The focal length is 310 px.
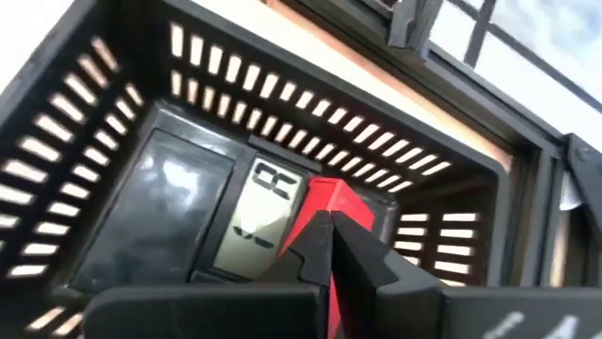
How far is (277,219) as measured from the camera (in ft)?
0.45

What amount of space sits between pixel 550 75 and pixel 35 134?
214.1 centimetres

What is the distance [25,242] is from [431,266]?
0.15m

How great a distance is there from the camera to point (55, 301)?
107 millimetres

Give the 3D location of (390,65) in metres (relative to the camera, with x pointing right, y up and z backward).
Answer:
(0.051, 0.060, -0.174)

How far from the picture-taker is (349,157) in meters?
0.14

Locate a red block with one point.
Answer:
(331, 200)

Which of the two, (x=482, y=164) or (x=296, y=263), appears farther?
(x=482, y=164)

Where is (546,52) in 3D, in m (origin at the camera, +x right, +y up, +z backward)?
(1.347, 0.652, -1.658)

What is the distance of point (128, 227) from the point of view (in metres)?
0.12

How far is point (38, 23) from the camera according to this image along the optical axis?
0.13 metres

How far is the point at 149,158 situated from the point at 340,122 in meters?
0.08

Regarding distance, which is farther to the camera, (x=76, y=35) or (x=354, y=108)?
(x=354, y=108)

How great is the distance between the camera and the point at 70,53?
86mm

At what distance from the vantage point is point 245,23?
161 millimetres

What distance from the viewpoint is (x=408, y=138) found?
116mm

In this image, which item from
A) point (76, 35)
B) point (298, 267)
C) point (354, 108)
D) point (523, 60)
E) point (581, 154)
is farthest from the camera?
point (523, 60)

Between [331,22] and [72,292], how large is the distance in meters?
0.17
